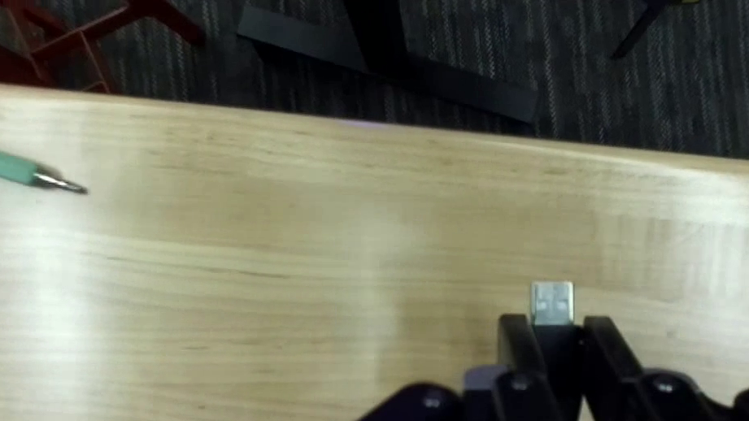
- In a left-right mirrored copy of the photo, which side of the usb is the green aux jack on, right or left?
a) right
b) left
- a
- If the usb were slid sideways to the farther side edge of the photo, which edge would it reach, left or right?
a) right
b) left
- b
